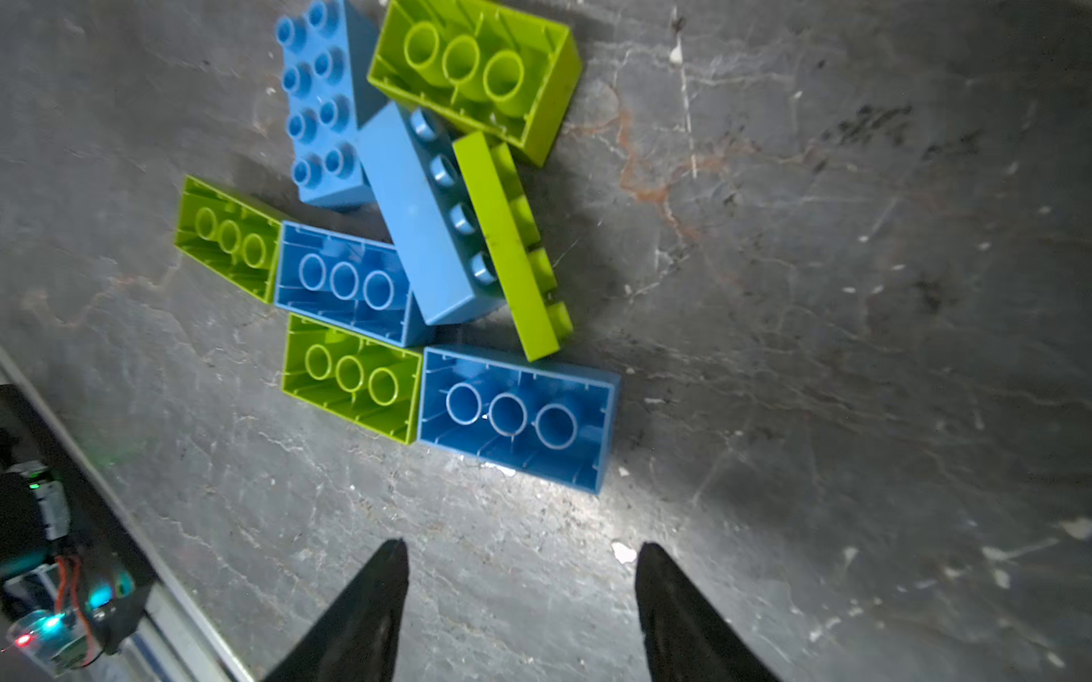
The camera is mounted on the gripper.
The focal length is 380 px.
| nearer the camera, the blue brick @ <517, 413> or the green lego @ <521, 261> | The green lego. |
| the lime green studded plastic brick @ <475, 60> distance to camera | 12 centimetres. |
